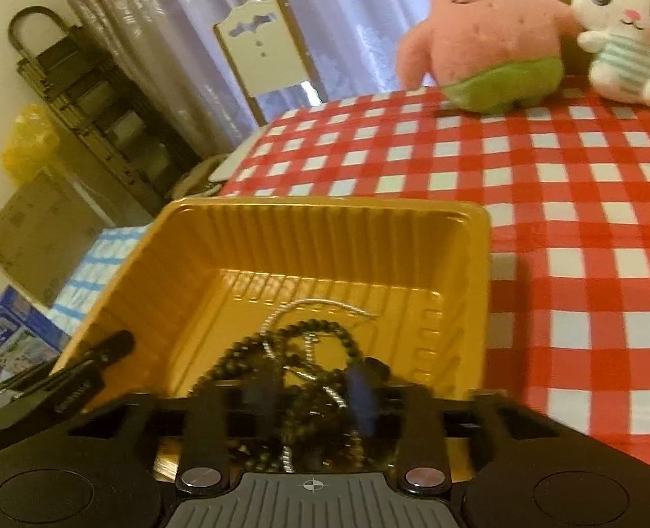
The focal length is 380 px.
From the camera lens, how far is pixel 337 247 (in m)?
0.289

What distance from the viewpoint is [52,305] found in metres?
1.234

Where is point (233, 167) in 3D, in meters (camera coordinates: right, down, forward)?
(-0.352, -0.373, 1.417)

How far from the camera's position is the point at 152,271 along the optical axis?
306 mm

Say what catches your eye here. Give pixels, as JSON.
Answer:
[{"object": "dark bead strands", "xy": [319, 325]}]

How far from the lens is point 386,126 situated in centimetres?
47.0

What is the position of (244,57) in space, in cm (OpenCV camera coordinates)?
(-32.5, -85.5, 139.1)

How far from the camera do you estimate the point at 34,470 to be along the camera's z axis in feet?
0.147

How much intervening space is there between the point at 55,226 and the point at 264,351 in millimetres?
1447

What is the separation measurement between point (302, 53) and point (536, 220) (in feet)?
4.260

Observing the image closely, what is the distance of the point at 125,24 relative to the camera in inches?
58.34

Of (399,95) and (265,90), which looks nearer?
(399,95)

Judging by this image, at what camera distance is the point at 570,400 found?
180 mm

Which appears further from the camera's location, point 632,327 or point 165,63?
point 165,63

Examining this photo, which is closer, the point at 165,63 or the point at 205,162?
the point at 165,63

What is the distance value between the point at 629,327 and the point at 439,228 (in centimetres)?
15.0

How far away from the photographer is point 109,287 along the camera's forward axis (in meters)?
0.275

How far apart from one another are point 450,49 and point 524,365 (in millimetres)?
322
